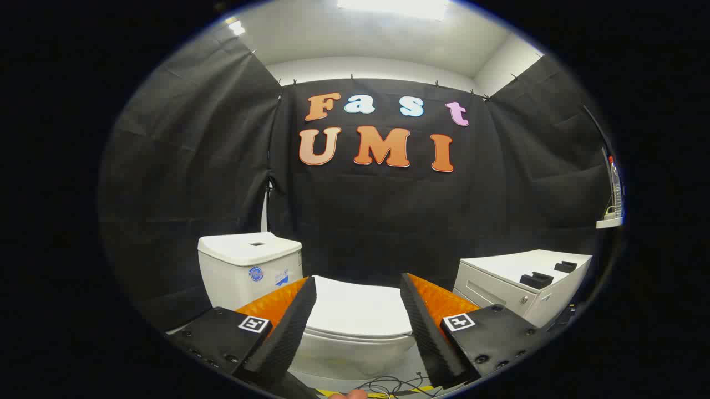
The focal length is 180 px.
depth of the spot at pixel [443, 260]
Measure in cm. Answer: I'd estimate 109.5 centimetres.
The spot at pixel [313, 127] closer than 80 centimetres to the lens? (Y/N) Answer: N
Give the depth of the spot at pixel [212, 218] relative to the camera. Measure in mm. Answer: It's about 792 millimetres away.
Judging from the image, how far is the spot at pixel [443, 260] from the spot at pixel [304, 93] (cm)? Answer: Best guess: 194.3 centimetres.
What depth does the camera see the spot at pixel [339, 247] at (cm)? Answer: Roughly 119.9 centimetres.
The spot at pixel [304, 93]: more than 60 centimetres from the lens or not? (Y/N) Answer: Y
